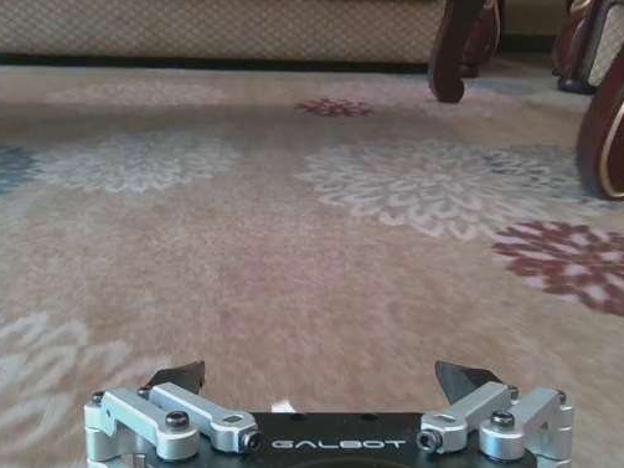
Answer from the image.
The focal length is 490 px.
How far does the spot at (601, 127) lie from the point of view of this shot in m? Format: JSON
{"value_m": 0.686}
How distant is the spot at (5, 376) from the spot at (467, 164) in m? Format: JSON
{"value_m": 0.738}
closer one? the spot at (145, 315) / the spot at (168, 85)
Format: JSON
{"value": "spot at (145, 315)"}
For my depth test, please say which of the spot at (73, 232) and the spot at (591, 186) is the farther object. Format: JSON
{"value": "spot at (591, 186)"}
